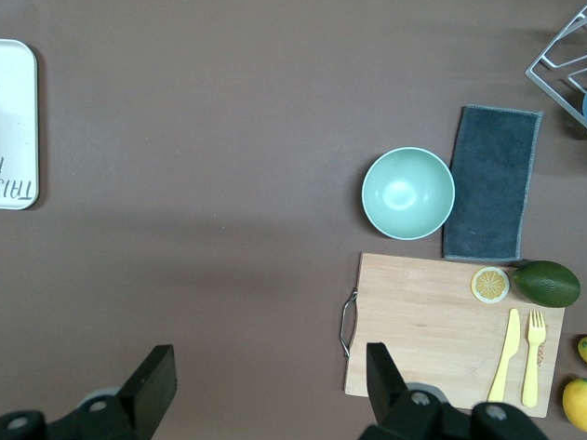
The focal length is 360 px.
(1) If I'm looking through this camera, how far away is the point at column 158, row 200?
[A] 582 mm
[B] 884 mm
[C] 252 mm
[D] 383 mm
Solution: [A]
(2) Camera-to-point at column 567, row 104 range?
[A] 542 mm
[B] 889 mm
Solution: [A]
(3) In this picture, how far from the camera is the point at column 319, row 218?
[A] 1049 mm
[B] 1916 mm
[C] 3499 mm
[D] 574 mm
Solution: [D]
